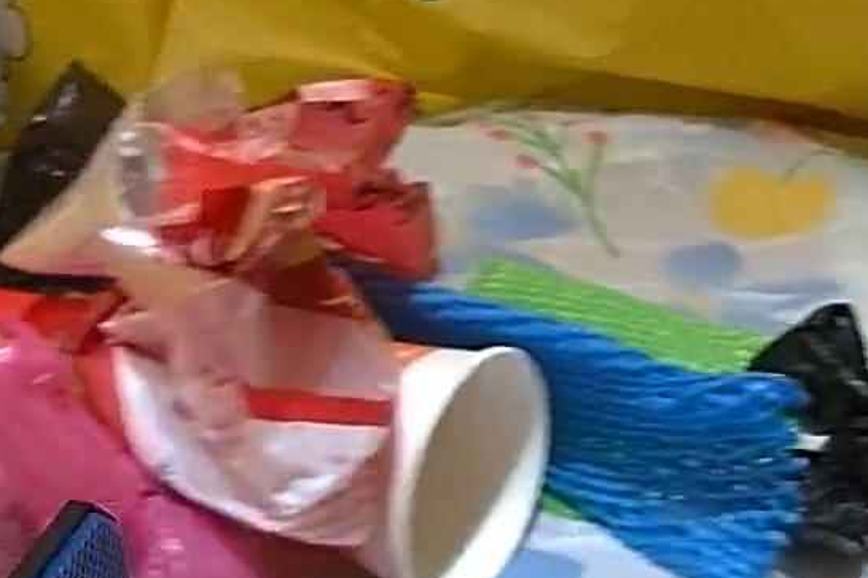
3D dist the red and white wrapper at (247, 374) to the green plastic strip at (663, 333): 19 cm
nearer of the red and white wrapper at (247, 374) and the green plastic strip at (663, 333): The red and white wrapper
